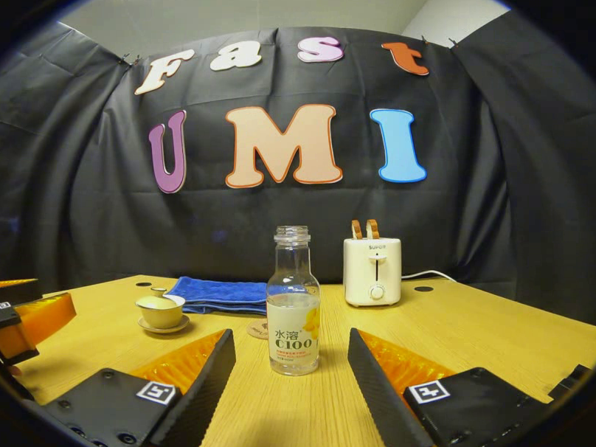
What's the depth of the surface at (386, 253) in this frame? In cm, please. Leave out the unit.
45.9
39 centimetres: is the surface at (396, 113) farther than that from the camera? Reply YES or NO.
YES
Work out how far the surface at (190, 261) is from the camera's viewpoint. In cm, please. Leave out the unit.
75.3
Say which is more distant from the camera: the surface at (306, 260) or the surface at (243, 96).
surface at (243, 96)
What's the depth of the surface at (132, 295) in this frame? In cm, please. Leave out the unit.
48.7
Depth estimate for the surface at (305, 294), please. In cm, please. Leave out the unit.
23.0
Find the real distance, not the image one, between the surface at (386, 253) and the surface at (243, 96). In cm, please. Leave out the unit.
75.5
